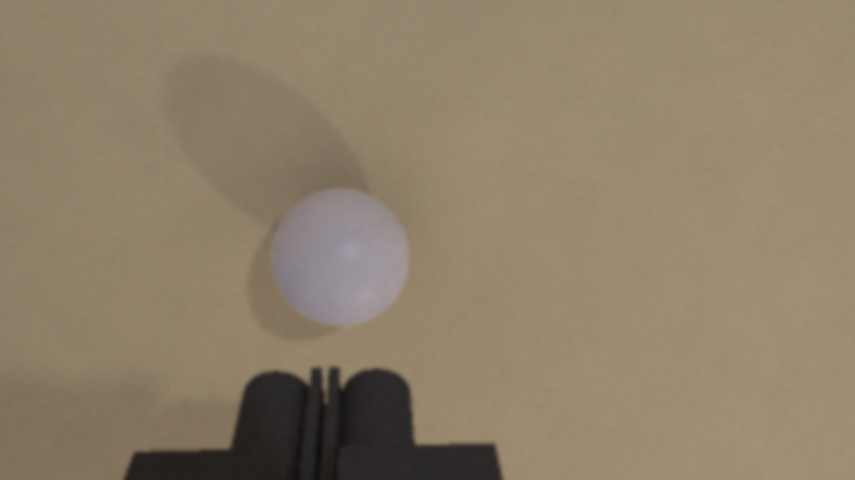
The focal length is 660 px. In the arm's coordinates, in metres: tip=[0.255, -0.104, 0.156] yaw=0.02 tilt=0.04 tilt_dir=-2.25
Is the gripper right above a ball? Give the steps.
Ball: at (340, 256)
Where the gripper would land: (345, 244)
Gap right in the image ≈ -0.001 m
Gap up in the image ≈ -0.003 m
Image right, in the arm's axes = (cos(yaw), sin(yaw)) = (cos(0.02), sin(0.02)) = (1.000, 0.020)
Image up, in the arm's axes = (-sin(yaw), cos(yaw)) = (-0.020, 1.000)
Move = gap right × image right + gap up × image up = -0.001 × (1.000, 0.020) + (-0.003) × (-0.020, 1.000) = (-0.001, -0.003) m
Goal = tip + move = (0.255, -0.104) + (-0.001, -0.003) = (0.254, -0.107) m
Distance to move = √((-0.001)² + (-0.003)²) = 0.003 m
Lined up (within 0.02 m)? 0.003 < 0.02, so yes
